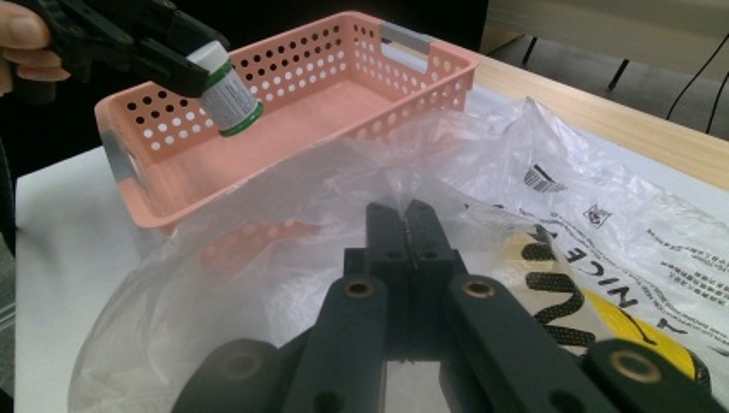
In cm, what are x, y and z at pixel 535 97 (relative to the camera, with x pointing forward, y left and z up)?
(44.7, -20.6, 13.1)

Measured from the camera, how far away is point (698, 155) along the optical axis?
348 millimetres

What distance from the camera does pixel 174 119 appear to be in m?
0.393

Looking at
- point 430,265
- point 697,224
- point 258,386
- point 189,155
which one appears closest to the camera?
point 258,386

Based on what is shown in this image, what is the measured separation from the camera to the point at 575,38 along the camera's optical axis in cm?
134.6

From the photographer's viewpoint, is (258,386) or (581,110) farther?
(581,110)

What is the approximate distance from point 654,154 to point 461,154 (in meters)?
0.203

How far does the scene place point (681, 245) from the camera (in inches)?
9.85

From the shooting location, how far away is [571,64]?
1795 mm

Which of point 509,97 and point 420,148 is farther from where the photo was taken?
point 509,97

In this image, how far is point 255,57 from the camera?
41.7 centimetres

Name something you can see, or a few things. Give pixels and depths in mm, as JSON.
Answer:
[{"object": "green-edged label", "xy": [231, 93], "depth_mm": 253}]

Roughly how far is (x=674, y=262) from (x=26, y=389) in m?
0.437

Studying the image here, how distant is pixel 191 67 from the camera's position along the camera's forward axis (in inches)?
8.93

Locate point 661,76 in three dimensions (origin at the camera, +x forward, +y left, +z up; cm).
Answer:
(156.7, -125.7, 54.7)

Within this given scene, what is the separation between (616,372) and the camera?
0.051 metres

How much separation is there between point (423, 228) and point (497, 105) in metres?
0.374

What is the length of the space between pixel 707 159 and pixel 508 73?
0.237m
